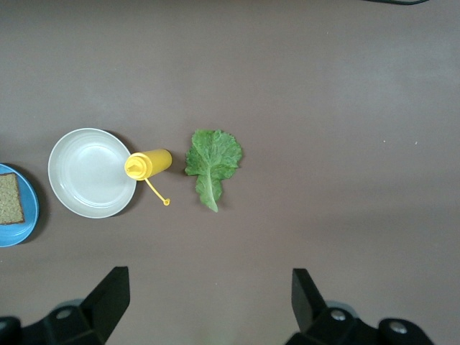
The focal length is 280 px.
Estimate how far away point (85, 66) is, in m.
0.59
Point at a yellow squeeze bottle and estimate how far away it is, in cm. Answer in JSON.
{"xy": [146, 164], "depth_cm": 46.2}
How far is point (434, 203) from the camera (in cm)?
58.9
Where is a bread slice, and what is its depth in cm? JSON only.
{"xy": [11, 212], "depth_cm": 62.4}
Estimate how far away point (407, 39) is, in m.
0.54
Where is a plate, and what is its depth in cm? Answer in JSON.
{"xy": [90, 181], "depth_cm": 62.0}
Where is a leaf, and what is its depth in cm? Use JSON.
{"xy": [214, 154], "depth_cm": 58.3}
